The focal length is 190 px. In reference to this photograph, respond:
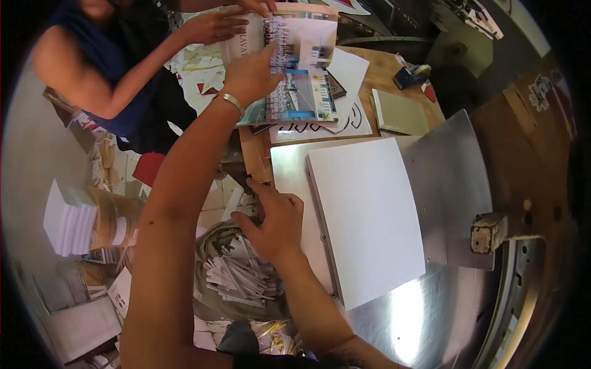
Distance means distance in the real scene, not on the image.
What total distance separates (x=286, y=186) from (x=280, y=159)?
0.190 ft

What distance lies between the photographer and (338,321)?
26.7 cm

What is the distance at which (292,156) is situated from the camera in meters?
0.395

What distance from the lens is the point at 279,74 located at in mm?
344

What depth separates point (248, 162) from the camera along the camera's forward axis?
47.1 cm

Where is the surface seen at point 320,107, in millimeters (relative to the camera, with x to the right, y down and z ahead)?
(76, -199, 458)

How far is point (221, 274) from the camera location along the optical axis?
0.661 meters

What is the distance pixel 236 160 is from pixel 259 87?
24.2 centimetres

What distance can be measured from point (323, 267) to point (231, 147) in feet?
1.255

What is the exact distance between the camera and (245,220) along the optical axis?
310mm

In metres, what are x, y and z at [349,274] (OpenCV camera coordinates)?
(0.106, 0.163, 0.306)

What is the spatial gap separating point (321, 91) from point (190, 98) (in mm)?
1236

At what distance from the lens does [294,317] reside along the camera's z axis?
0.280m

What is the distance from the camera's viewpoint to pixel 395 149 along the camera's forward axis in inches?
14.06

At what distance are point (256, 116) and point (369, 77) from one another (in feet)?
1.298

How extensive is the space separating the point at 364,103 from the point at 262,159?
13.34 inches

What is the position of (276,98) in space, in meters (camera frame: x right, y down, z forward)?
(-0.036, -0.222, 0.455)

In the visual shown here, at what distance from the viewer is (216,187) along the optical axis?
110.8 cm
